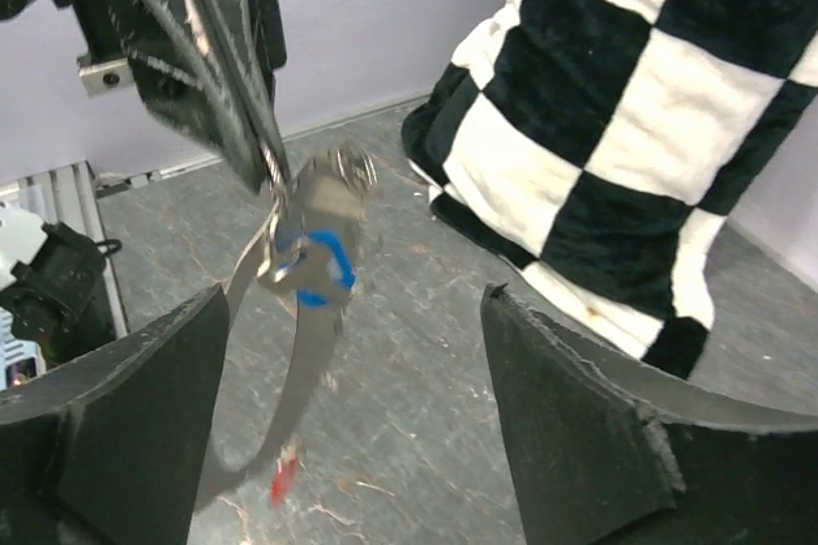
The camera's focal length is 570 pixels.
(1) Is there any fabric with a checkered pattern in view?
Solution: Yes, a fabric item with a checkered pattern is in view.
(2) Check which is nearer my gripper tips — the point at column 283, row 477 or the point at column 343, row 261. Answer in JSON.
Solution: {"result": "point at column 343, row 261"}
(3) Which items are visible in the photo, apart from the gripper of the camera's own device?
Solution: Checkered fabric, a hanging grey strap with metal and blue parts, and black and white equipment
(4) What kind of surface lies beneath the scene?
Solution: A grey floor with pale veining
